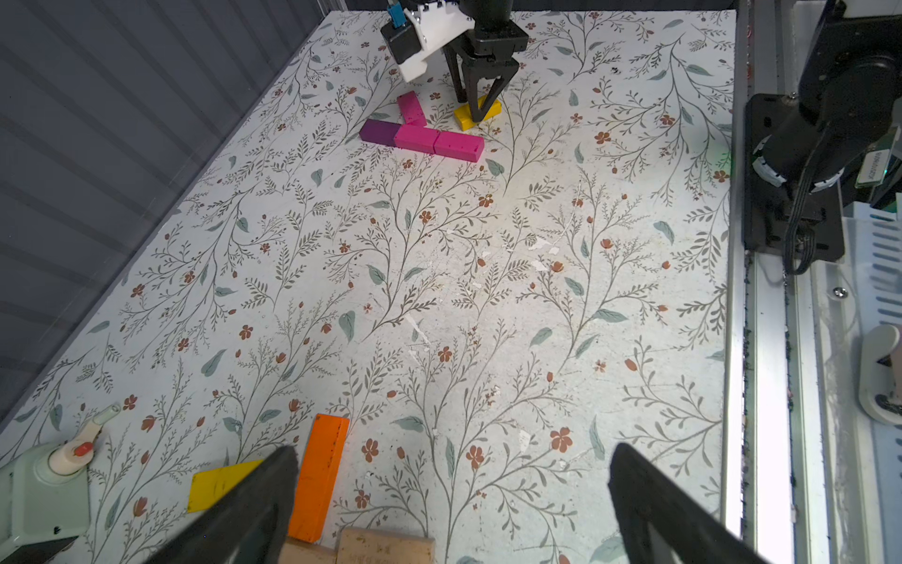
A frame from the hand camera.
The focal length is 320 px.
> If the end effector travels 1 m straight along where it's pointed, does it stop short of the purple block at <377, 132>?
no
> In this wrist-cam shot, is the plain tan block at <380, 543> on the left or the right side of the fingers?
Looks like left.
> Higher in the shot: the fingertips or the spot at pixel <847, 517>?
The fingertips are higher in the shot.
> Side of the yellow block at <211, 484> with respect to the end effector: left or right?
The answer is left.
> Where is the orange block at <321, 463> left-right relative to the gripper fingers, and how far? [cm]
Best guess: 11.3 cm left.
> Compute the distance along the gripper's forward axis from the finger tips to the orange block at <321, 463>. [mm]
Roughly 117 mm.
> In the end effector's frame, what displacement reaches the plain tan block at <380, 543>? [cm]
Move 5.4 cm left, 19.2 cm down and 7.0 cm forward.
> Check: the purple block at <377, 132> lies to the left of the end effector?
yes
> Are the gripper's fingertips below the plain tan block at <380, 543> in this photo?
No.
